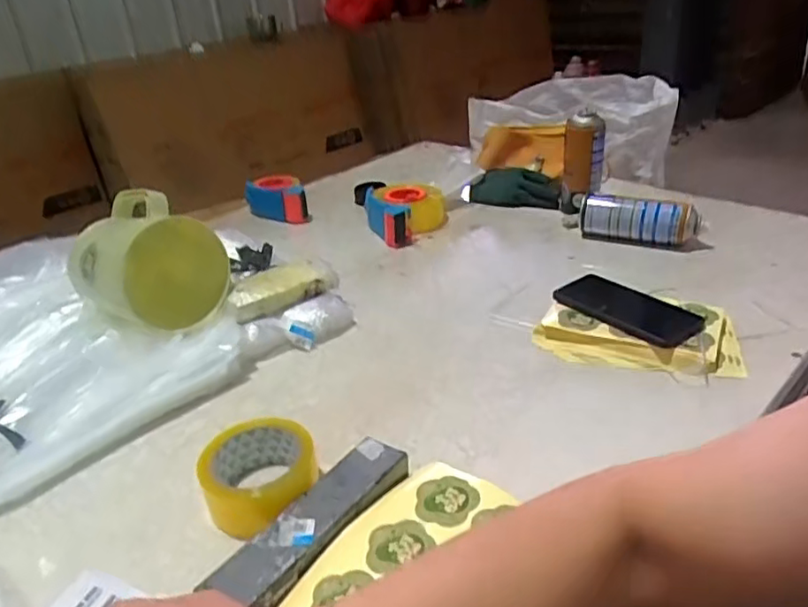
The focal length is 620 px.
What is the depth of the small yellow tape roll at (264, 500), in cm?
56.0
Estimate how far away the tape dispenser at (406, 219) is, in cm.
113.0
